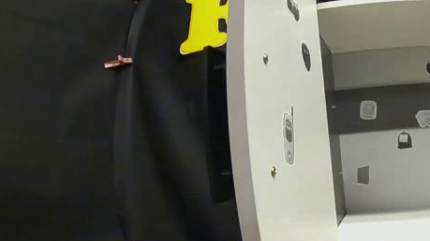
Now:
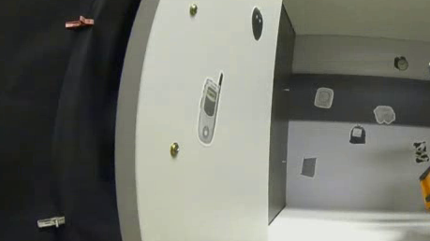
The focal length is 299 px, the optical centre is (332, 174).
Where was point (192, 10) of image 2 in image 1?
[265, 59]
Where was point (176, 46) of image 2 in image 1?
[261, 92]
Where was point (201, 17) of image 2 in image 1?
[271, 62]
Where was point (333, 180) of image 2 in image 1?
[387, 184]
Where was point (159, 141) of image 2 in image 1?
[264, 167]
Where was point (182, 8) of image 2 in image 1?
[258, 59]
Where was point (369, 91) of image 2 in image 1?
[409, 98]
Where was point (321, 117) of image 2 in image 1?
[368, 128]
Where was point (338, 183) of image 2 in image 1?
[391, 186]
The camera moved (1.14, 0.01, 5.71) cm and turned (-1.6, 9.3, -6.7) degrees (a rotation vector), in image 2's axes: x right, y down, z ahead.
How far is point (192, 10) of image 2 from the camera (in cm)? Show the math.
In image 1: (265, 59)
Lens distortion: too large to triangulate
Estimated depth ≈ 14.3 cm
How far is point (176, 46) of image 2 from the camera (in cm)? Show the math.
In image 1: (261, 92)
Lens distortion: too large to triangulate
Estimated depth ≈ 13.7 cm
